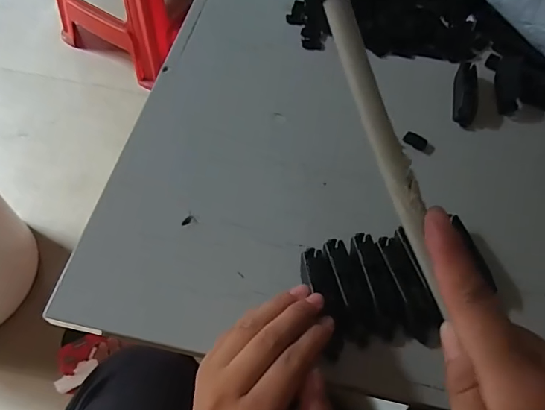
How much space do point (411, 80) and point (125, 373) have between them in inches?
14.98

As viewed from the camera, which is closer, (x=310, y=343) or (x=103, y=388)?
(x=310, y=343)

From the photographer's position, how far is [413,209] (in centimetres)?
19.7

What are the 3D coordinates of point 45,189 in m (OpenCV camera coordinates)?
(-0.514, -0.035, 0.989)

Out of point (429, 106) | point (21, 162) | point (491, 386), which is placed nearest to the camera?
point (491, 386)

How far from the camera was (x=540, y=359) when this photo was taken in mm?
157

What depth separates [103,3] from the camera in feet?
3.949

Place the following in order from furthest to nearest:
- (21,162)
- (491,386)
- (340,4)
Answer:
(21,162), (340,4), (491,386)

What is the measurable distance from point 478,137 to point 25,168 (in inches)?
37.88

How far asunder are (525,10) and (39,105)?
3.520 ft

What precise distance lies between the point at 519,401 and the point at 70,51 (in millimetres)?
1220

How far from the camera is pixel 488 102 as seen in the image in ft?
1.418

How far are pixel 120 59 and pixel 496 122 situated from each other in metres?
0.975

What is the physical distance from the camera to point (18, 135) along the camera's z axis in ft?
3.415

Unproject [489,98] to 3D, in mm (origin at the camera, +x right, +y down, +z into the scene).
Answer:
(218, -106, 434)

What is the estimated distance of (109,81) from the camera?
110.7cm

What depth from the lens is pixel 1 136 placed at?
3.389ft

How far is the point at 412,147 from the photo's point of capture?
39.4 cm

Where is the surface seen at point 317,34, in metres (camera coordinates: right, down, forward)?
(0.048, -0.180, 0.458)

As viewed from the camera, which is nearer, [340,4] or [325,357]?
[340,4]

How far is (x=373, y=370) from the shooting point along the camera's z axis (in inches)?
11.61

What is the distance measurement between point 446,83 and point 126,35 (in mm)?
863

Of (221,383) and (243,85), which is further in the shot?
(243,85)
